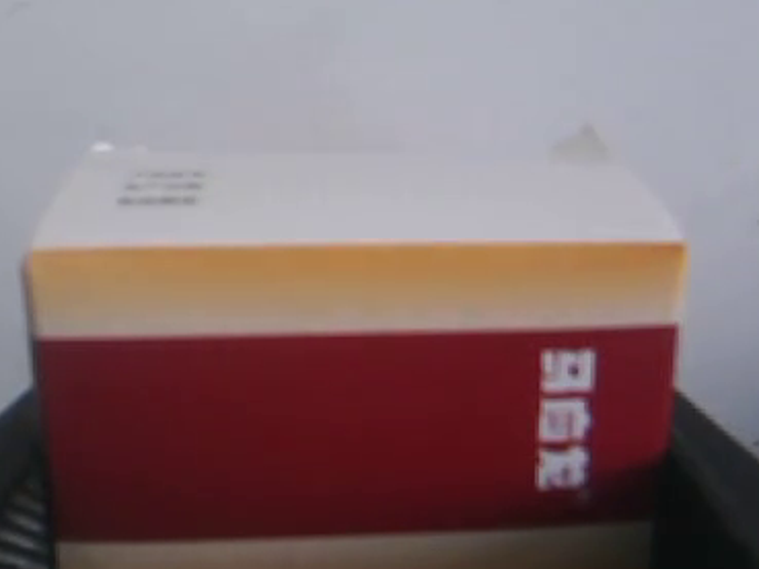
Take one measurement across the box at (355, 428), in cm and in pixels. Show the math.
True size ≈ 5.7 cm
Edge pixels: (45, 423), (666, 433)
Apparent size = √((666 − 45)² + (433 − 423)²) = 621 px
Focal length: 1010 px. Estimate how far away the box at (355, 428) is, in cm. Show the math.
Distance = focal length × true size ÷ apparent size = 1010 × 5.7 ÷ 621 = 9.3 cm
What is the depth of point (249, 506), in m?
0.09
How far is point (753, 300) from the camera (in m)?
0.21
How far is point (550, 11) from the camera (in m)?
0.20
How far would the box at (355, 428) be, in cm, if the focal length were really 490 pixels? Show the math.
Distance = focal length × true size ÷ apparent size = 490 × 5.7 ÷ 621 = 4.5 cm
